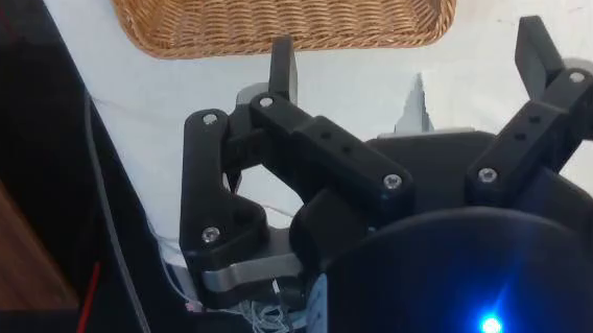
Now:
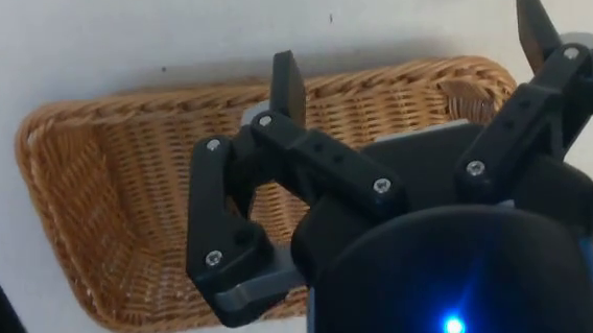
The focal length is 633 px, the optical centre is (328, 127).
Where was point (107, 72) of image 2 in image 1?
out of view
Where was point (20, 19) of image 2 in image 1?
out of view
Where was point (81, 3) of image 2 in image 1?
out of view
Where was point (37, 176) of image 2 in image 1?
out of view
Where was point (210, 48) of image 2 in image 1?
out of view
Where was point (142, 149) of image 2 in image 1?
out of view
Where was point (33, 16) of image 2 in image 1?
out of view
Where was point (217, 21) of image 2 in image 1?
out of view
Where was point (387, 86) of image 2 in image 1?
out of view
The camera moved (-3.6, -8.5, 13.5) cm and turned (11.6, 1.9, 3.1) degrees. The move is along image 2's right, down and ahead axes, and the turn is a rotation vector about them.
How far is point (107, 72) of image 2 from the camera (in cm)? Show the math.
Same point in image 1: out of view, so can't triangulate
Estimated depth ≈ 41.3 cm
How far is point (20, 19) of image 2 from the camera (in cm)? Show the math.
Same point in image 1: out of view, so can't triangulate
Estimated depth ≈ 39.0 cm
